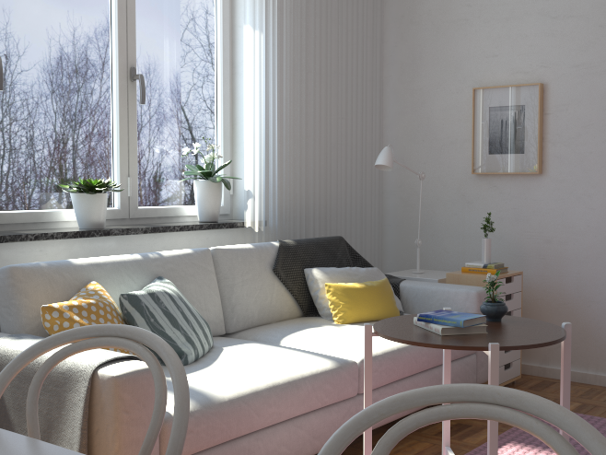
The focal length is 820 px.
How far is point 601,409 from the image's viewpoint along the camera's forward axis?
4.10 metres

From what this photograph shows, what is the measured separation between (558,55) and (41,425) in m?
3.50

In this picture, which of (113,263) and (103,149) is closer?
(113,263)

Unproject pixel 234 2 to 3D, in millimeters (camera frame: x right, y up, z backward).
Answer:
(-383, 1260, -4585)

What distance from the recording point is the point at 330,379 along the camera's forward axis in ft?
10.3

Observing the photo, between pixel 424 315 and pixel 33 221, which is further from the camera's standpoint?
pixel 33 221

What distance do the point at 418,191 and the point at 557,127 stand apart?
995 millimetres

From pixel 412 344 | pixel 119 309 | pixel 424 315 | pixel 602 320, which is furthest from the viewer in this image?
pixel 602 320

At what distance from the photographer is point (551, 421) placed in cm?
85

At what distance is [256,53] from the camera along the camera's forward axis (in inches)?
170

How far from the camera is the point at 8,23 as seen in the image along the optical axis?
357 cm

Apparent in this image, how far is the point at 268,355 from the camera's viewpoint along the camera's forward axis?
10.6 ft

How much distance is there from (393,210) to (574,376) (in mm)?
1551

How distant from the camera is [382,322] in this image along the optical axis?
2.75 meters

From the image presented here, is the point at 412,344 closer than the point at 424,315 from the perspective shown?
Yes

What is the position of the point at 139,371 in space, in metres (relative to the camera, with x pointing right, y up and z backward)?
(-0.48, -0.42, -2.41)

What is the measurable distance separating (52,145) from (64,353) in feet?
8.62

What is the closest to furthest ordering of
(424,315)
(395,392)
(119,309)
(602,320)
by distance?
(424,315) → (119,309) → (395,392) → (602,320)

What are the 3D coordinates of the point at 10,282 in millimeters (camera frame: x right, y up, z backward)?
(-1065, -200, -2998)

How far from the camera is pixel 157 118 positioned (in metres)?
4.24

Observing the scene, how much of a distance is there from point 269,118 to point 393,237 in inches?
56.4

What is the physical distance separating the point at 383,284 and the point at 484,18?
6.26 ft

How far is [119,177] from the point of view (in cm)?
402
